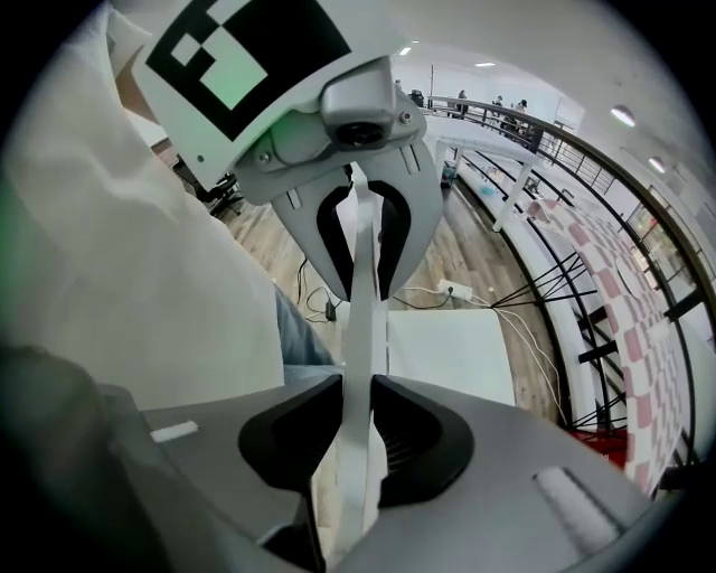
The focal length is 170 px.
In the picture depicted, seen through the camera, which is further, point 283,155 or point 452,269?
point 452,269

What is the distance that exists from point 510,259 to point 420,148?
157.8cm

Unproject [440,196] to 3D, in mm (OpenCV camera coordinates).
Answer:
(44, -51, 79)

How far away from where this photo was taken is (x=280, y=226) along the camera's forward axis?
154.4cm

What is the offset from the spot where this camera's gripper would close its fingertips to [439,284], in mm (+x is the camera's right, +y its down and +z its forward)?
(527, -92, 913)

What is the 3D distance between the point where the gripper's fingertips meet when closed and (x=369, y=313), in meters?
0.041

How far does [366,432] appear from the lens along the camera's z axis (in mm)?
83

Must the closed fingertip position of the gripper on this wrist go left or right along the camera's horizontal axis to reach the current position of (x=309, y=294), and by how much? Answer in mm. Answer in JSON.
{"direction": "left", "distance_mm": 317}

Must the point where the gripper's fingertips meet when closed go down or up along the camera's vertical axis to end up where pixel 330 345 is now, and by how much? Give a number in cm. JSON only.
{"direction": "down", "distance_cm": 25.3}

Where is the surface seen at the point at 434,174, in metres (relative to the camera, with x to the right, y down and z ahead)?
(0.039, -0.060, 0.072)

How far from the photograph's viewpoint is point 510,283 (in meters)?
0.969

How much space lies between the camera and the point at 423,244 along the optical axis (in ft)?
0.321

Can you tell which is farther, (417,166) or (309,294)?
(309,294)

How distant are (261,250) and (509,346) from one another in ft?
6.582

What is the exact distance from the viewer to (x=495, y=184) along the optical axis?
1.255m

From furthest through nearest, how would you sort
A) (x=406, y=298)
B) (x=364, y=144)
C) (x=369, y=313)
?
(x=406, y=298)
(x=369, y=313)
(x=364, y=144)

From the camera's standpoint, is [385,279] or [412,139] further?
[385,279]

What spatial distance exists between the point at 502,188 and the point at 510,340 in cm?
143.5

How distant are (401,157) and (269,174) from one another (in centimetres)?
6.7

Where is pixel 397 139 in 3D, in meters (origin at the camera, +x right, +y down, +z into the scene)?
(0.018, -0.070, 0.061)

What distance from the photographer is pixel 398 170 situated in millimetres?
72

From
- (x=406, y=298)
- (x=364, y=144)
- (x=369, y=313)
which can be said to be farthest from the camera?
(x=406, y=298)

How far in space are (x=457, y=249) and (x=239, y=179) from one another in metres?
1.400

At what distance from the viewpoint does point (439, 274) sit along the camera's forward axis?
1.071 meters

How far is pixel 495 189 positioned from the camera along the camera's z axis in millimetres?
1368

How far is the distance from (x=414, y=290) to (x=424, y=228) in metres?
0.991

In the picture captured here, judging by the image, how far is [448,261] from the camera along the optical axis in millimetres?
1121
